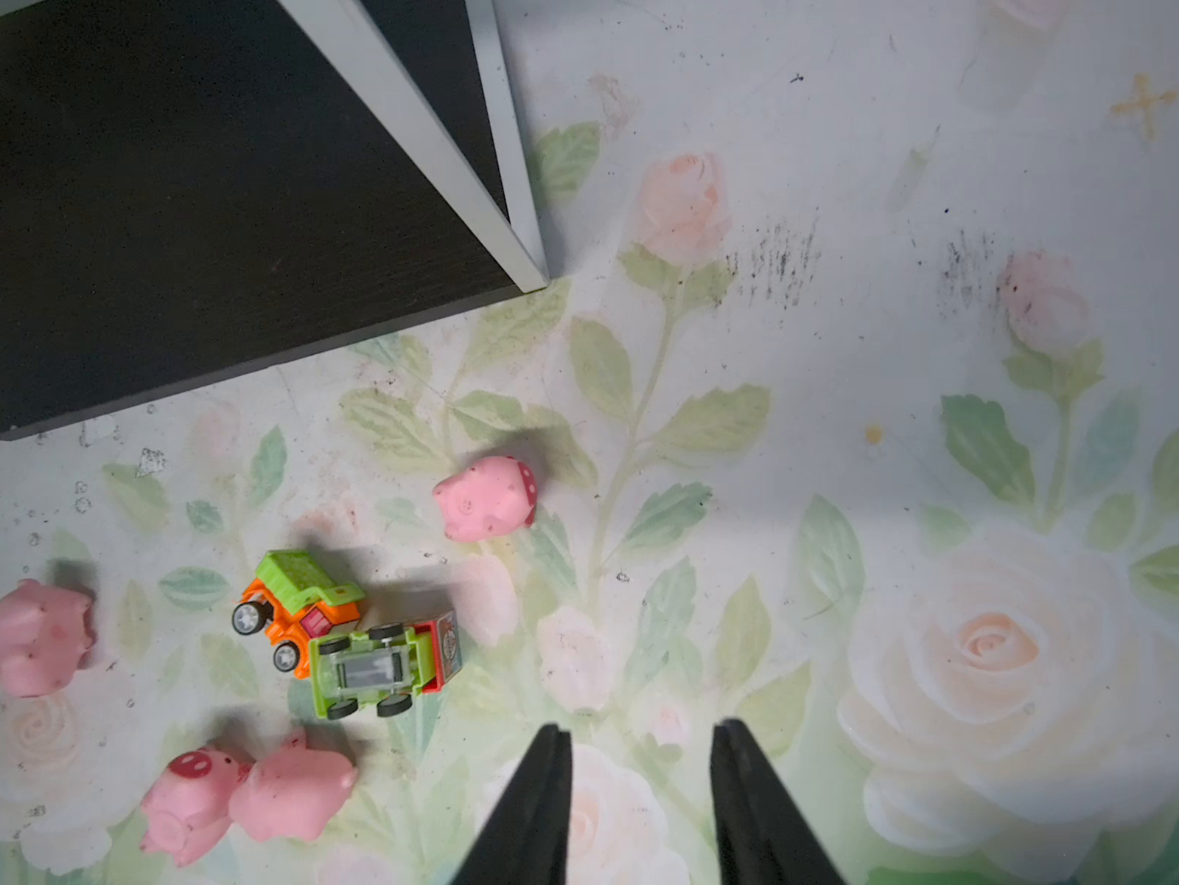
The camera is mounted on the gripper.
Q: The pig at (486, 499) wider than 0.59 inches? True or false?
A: true
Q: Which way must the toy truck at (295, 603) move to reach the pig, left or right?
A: right
